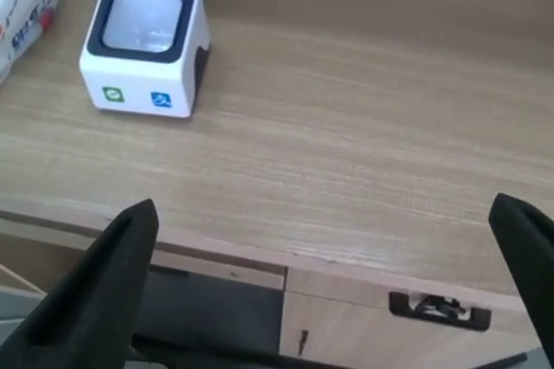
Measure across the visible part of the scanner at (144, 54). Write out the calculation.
Real size ≈ 11.4 cm
Edges: (83, 48), (206, 60)
Apparent size = √((206 - 83)² + (60 - 48)²) = 124 px
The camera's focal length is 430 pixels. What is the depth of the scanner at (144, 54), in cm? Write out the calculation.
Distance = focal length × real size / apparent size = 430 × 11.4 / 124 = 39.5 cm
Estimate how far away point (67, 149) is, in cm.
38.8
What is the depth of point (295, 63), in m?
0.458
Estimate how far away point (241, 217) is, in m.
0.375
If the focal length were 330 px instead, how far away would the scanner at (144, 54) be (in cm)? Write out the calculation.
Distance = focal length × real size / apparent size = 330 × 11.4 / 124 = 30.3 cm
